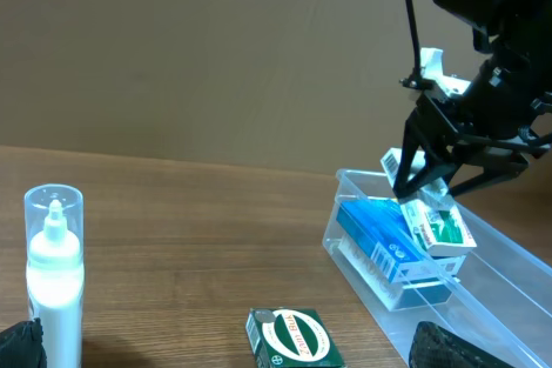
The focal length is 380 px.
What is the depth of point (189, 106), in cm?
58.5
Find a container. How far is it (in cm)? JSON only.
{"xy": [515, 309], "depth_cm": 36.7}
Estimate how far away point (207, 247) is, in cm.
43.5
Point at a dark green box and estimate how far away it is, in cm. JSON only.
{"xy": [297, 358], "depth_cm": 28.6}
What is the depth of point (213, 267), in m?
0.405
